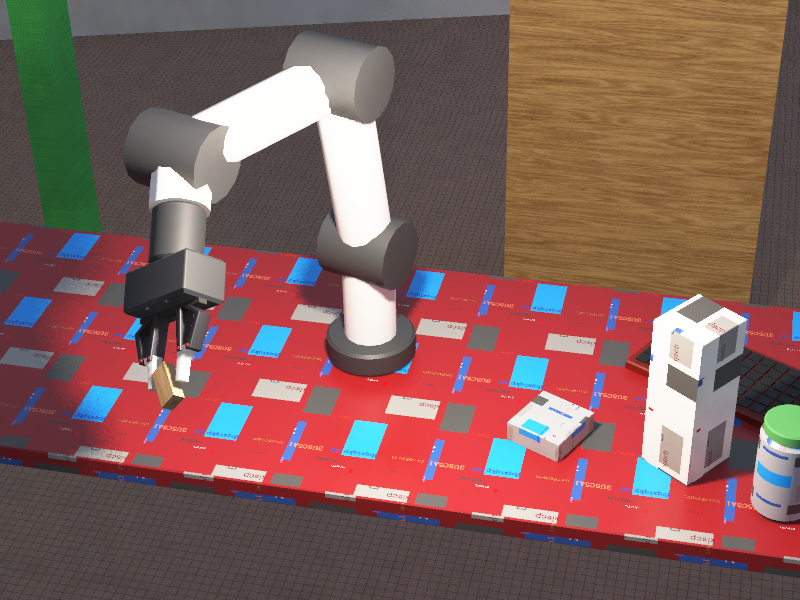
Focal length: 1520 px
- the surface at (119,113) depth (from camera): 4.74 m
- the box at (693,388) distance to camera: 1.75 m
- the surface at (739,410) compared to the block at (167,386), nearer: The block at (167,386)
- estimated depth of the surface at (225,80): 4.92 m
